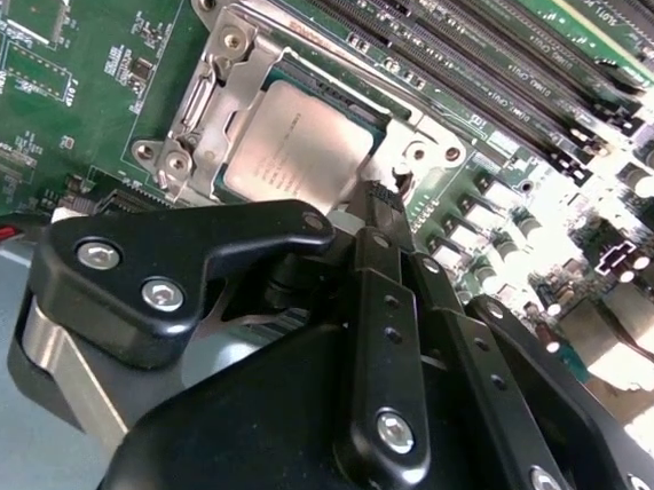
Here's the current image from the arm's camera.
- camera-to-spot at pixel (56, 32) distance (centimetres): 14.3
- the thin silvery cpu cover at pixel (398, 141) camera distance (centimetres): 14.9
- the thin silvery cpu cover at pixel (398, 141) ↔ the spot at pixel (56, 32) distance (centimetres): 11.4
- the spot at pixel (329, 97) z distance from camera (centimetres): 14.7
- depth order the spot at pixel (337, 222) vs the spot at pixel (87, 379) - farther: spot at pixel (337, 222)
